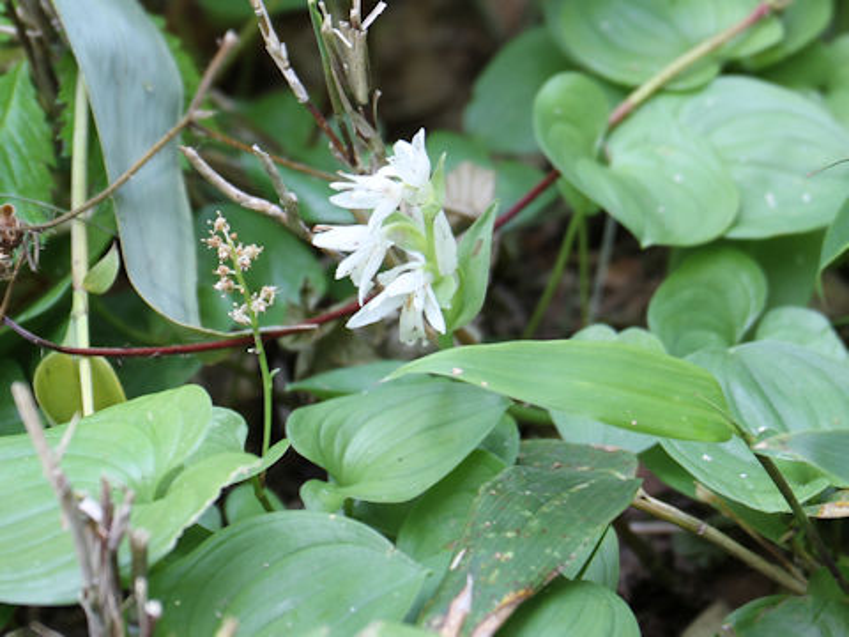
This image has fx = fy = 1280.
Looking through the camera, the broad green leaf located at [591, 383] is about 377 millimeters away.
Between the orchid flower cluster located at [402, 232] and the green stem located at [78, 243], the one lying at greater depth is the green stem.
The camera sees the white orchid flower located at [405, 299] at a depth of 429 millimeters.
